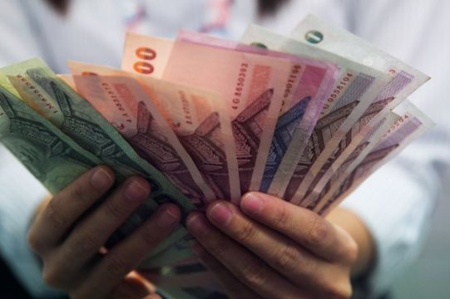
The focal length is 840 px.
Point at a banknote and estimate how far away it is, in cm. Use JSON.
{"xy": [99, 145], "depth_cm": 40.7}
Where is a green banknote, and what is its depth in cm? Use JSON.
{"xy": [58, 144], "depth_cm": 41.4}
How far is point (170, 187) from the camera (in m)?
0.42
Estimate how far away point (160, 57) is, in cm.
38.7
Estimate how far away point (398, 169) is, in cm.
58.8
